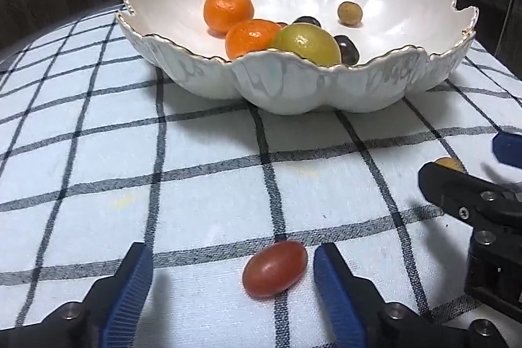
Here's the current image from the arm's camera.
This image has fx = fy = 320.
Horizontal direction for moving the white scalloped bowl at [341, 92] to the checked cloth at [131, 176]? (left/right)

left

To bring the red cherry tomato at [274, 269] to the checked cloth at [131, 176], should the robot move it toward the left or the right side of the image?

left

Which way in the image, up or down, should the robot move the checked cloth at [131, 176] to put it at the white scalloped bowl at [341, 92]?

up

quick depth q: does the checked cloth at [131, 176] need to go farther from the cam or closer to the cam to get to the red cherry tomato at [274, 269]?

closer

Relative to where the white scalloped bowl at [341, 92] is in the frame, is the red cherry tomato at [274, 269] up or down?

down

